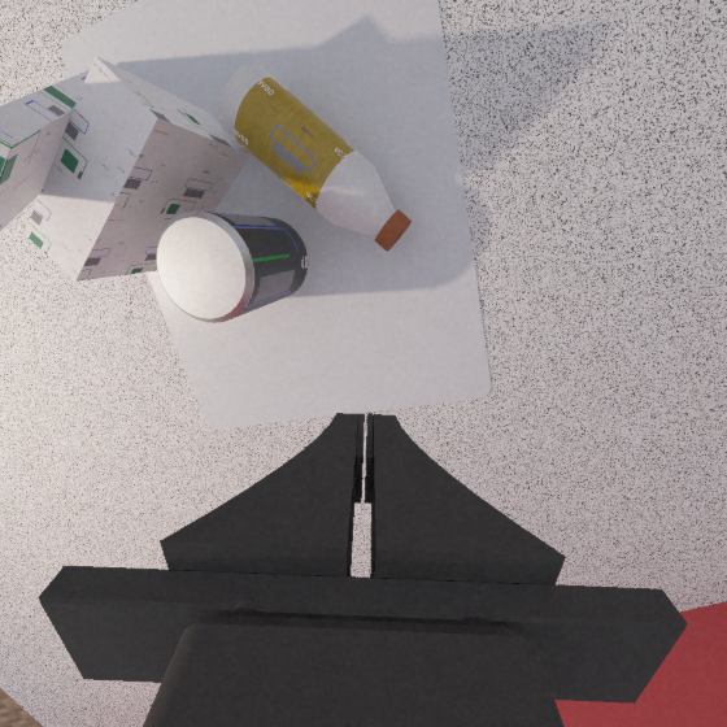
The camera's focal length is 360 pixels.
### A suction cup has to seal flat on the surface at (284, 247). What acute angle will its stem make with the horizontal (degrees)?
around 0 degrees

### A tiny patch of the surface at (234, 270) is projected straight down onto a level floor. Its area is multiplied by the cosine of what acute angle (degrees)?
around 0 degrees

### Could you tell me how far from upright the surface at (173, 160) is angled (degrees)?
around 0 degrees

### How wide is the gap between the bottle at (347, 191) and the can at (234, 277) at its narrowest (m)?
around 0.030 m

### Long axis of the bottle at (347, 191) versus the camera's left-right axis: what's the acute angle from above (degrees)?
around 39 degrees

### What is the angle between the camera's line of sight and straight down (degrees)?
around 23 degrees

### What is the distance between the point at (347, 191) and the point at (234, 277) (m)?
around 0.102 m

